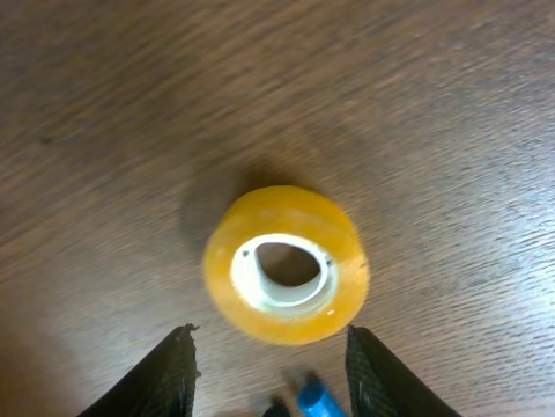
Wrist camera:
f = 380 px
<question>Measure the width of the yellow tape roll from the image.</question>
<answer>6 centimetres.</answer>
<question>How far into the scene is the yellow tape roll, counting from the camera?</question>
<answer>12 centimetres.</answer>
